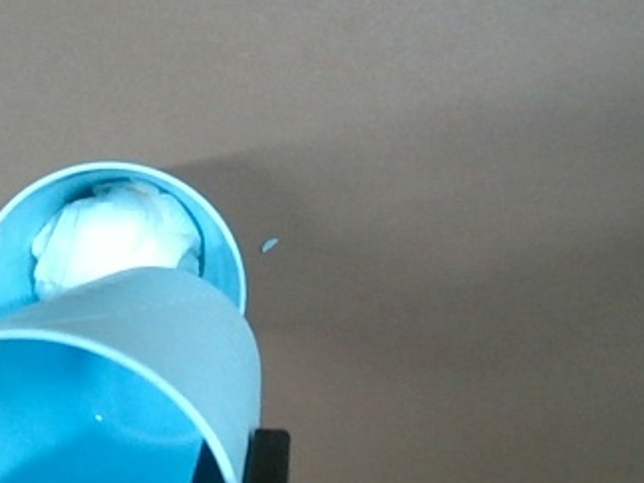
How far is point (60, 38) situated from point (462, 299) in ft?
0.62

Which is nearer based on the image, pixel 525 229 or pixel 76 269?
pixel 76 269

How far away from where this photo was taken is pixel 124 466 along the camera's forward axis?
0.20 meters

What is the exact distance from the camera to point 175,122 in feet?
0.95

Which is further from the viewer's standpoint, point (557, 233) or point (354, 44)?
point (557, 233)

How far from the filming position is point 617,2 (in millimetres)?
318

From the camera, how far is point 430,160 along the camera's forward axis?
0.31m

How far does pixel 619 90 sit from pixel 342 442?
0.19m

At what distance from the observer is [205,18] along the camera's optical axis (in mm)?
287

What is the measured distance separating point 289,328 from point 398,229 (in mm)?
60

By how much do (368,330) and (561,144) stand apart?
112mm

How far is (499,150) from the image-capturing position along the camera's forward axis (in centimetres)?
31.8

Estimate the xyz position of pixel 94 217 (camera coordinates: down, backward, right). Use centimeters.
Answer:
(-0.7, -22.9, -6.8)

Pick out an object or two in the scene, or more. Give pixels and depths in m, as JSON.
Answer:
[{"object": "standing cup", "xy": [116, 237], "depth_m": 0.228}]

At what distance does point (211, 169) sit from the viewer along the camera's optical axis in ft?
0.97

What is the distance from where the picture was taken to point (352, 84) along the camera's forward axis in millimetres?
302

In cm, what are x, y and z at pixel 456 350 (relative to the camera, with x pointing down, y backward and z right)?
(4.6, -32.7, 5.6)

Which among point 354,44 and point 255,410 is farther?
point 354,44
